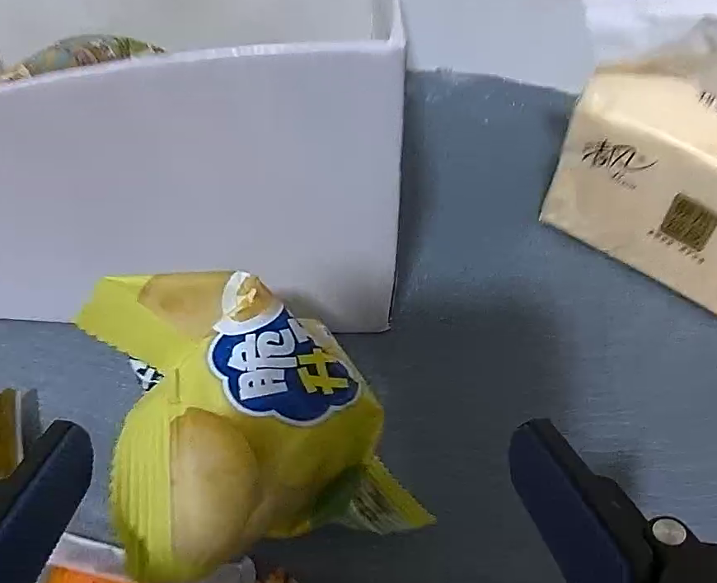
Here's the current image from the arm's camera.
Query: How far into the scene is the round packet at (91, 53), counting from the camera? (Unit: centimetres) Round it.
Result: 25 centimetres
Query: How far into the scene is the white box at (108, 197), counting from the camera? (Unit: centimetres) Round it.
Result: 14 centimetres
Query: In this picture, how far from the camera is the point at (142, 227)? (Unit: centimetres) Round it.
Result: 15 centimetres
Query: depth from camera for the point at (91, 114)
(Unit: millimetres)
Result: 114 millimetres
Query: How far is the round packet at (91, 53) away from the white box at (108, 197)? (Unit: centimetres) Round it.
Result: 17 centimetres
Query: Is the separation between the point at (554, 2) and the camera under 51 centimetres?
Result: Yes
